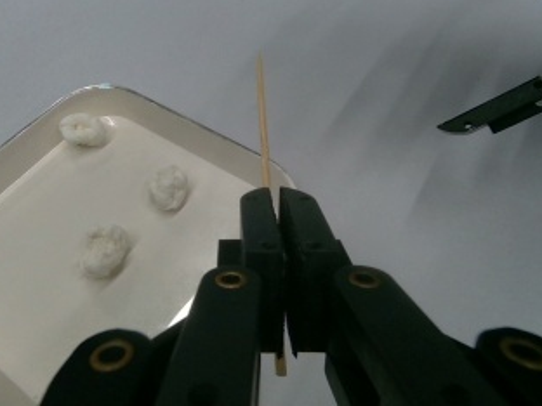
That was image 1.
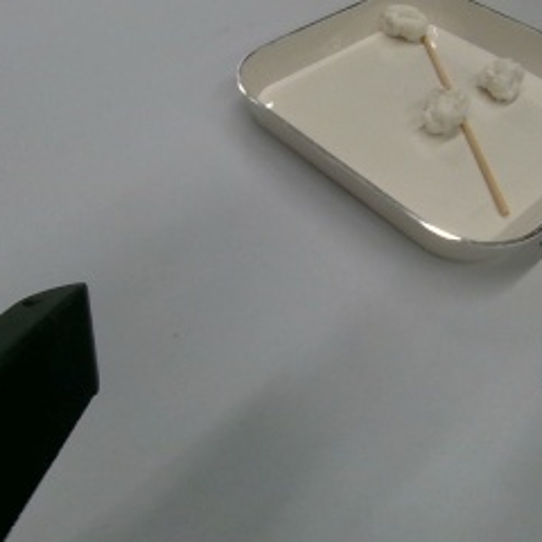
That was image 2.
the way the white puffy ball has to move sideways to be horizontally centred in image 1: right.
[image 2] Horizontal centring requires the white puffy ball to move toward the left.
